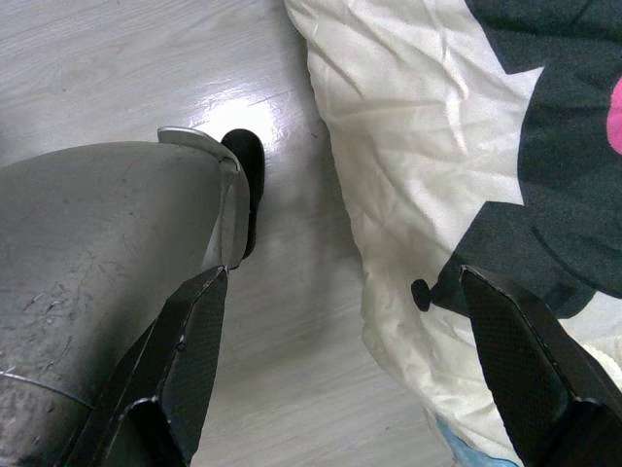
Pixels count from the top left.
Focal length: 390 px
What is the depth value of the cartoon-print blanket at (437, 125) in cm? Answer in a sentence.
The z-distance from the camera to the cartoon-print blanket at (437, 125) is 17.0 cm.
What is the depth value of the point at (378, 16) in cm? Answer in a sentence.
The z-distance from the camera to the point at (378, 16) is 17.6 cm.
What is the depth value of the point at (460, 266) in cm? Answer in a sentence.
The z-distance from the camera to the point at (460, 266) is 17.9 cm.
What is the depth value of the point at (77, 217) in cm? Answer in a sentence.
The z-distance from the camera to the point at (77, 217) is 11.1 cm.
